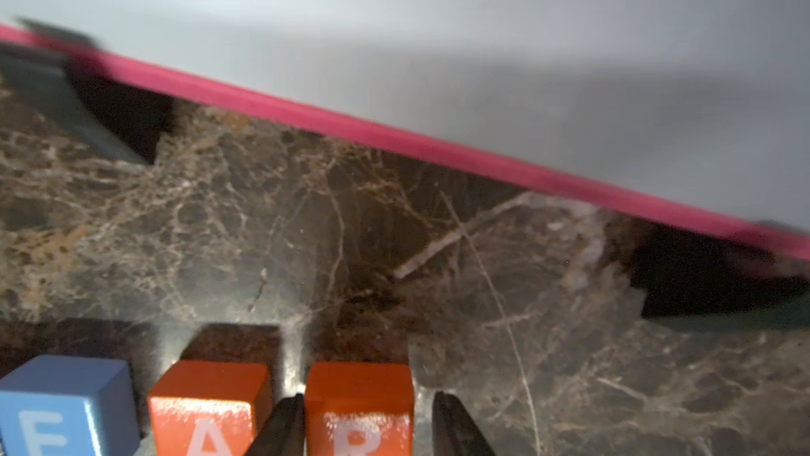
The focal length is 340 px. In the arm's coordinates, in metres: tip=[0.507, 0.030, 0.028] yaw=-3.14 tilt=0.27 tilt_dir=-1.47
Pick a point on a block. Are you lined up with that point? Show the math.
Block: pixel (359, 397)
Spot straight below the gripper: (365, 415)
Error right in the picture: about -0.002 m
Error up in the picture: about 0.009 m
Picture right, in the arm's axes = (cos(yaw), sin(yaw)) = (cos(-3.14), sin(-3.14)) = (-1.000, -0.002)
Picture up, in the arm's axes = (-sin(yaw), cos(yaw)) = (0.002, -1.000)
Move = error right * picture right + error up * picture up = -0.002 * (-1.000, -0.002) + 0.009 * (0.002, -1.000) = (0.002, -0.009) m
Goal = tip + move = (0.507, 0.030) + (0.002, -0.009) = (0.509, 0.021) m
Length of the move = sqrt(0.002^2 + (-0.009)^2) = 0.009 m
Lined up (within 0.02 m)? 0.009 < 0.02, so yes
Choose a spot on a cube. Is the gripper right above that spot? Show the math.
Cube: pixel (62, 401)
Spot straight below the gripper: (365, 415)
Error right in the picture: about -0.083 m
Error up in the picture: about 0.004 m
Picture right, in the arm's axes = (cos(yaw), sin(yaw)) = (cos(-3.14), sin(-3.14)) = (-1.000, -0.002)
Picture up, in the arm's axes = (-sin(yaw), cos(yaw)) = (0.002, -1.000)
Move = error right * picture right + error up * picture up = -0.083 * (-1.000, -0.002) + 0.004 * (0.002, -1.000) = (0.083, -0.004) m
Goal = tip + move = (0.507, 0.030) + (0.083, -0.004) = (0.590, 0.026) m
Length of the move = sqrt(0.083^2 + (-0.004)^2) = 0.083 m
Lined up (within 0.02 m)? 0.083 >= 0.02, so no
